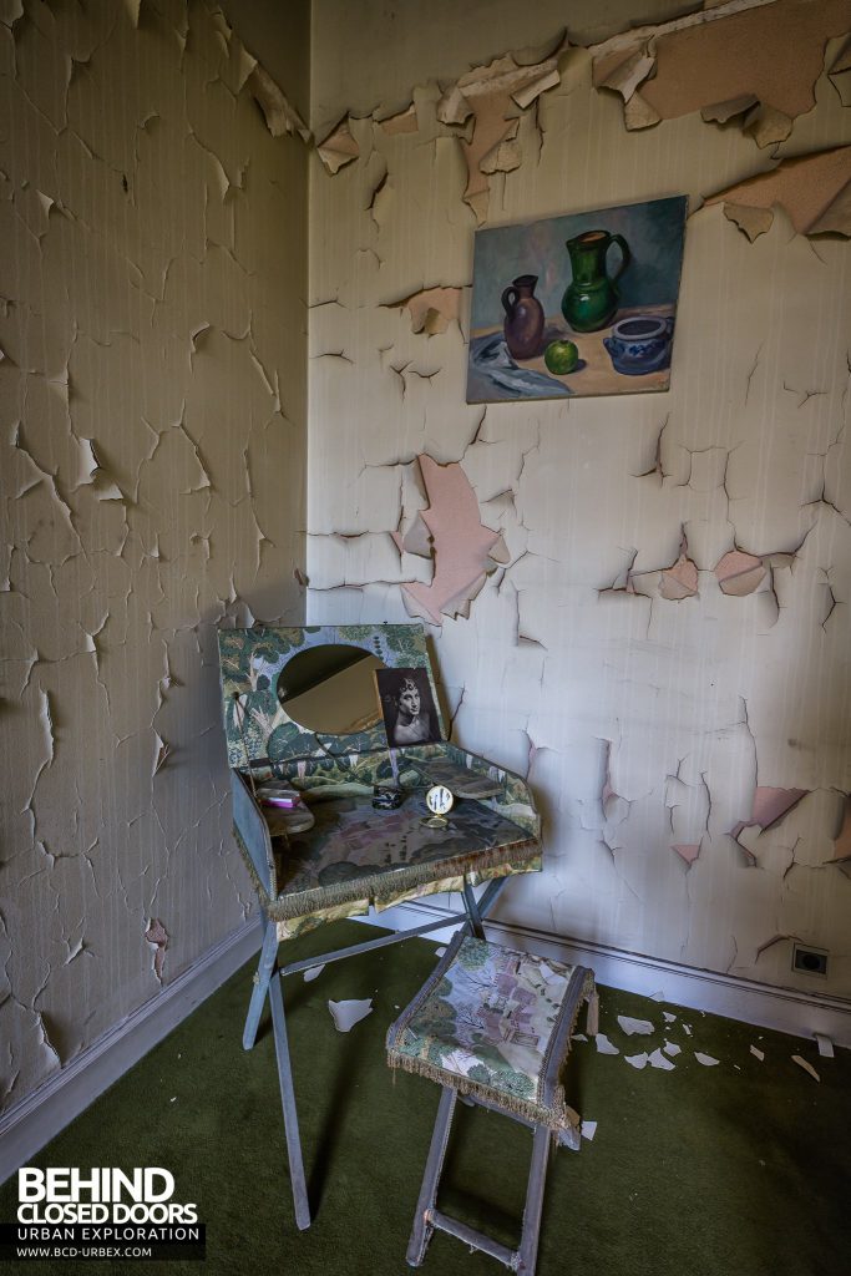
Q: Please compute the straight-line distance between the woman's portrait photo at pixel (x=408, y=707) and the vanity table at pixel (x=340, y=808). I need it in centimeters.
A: 23.2 cm
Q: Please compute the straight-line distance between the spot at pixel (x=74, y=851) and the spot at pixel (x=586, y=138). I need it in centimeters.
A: 151.7 cm
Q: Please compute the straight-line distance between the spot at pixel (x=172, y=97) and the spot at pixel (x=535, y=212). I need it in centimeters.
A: 65.4 cm
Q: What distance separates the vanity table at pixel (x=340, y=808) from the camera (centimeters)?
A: 129.3 cm
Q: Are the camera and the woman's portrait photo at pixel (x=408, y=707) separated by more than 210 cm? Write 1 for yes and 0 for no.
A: 0
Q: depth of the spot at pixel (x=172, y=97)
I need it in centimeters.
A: 118.5 cm
